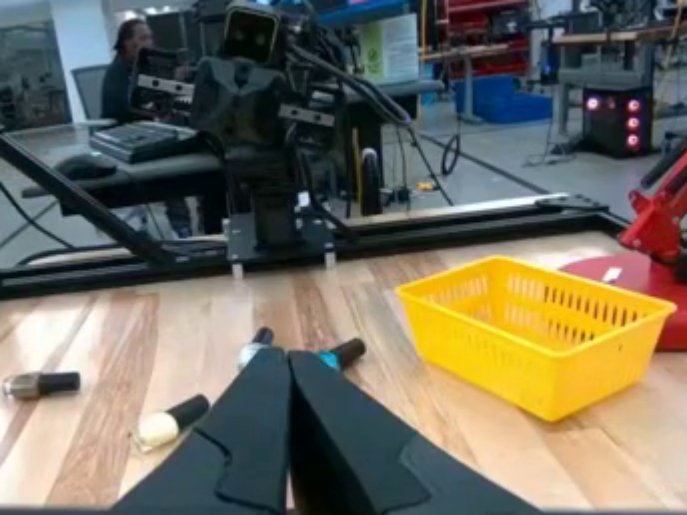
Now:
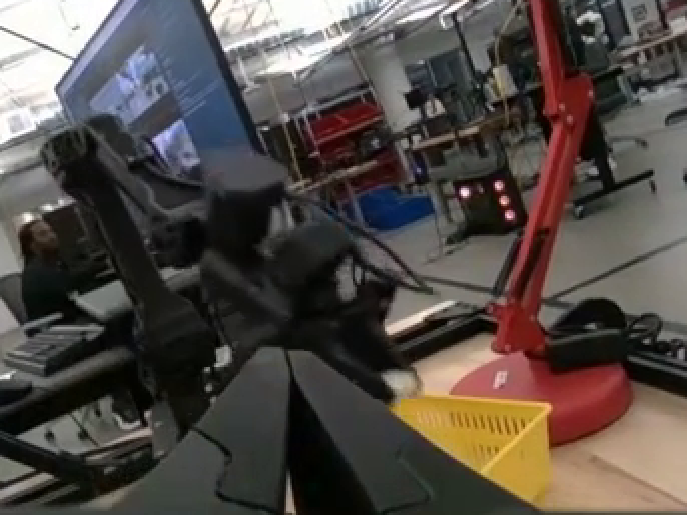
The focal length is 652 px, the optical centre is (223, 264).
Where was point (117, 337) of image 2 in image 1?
[206, 145]
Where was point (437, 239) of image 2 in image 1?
[544, 145]
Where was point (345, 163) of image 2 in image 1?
[473, 39]
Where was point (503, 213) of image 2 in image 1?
[627, 136]
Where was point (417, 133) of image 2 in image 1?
[562, 26]
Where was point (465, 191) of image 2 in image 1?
[594, 102]
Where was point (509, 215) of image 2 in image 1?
[633, 140]
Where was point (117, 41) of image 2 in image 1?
out of view
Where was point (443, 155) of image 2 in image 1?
[582, 58]
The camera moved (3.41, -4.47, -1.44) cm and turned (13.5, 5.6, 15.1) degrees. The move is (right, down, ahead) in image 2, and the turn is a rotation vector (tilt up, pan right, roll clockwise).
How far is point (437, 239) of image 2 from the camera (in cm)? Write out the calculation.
Match in image 1: (544, 145)
Lens distortion: small
Corrected for the turn = (544, 145) rotated by (-13.5, -5.6, -15.1) degrees = (442, 234)
Parallax in x = 442 - 437 = 5 px, too small to triangulate
Depth ≈ 550.2 cm
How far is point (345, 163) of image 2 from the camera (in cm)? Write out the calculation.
Match in image 1: (473, 39)
Lens distortion: small
Corrected for the turn = (473, 39) rotated by (-13.5, -5.6, -15.1) degrees = (349, 159)
Parallax in x = 349 - 345 = 4 px, too small to triangulate
Depth ≈ 543.9 cm
